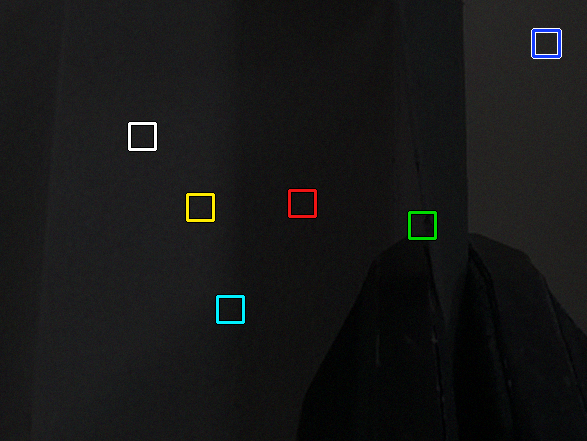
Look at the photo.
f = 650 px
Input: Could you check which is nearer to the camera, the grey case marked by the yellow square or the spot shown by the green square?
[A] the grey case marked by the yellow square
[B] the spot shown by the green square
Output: B
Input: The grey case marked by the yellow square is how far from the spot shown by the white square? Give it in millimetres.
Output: 16 mm.
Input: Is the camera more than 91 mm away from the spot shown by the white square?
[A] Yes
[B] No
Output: A
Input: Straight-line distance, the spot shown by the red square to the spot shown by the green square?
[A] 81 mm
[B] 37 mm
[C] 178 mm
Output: B
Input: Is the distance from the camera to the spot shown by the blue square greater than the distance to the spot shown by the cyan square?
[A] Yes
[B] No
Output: A
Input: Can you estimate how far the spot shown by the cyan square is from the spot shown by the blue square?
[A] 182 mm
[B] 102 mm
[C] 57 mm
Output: B
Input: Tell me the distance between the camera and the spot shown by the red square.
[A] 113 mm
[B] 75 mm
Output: A
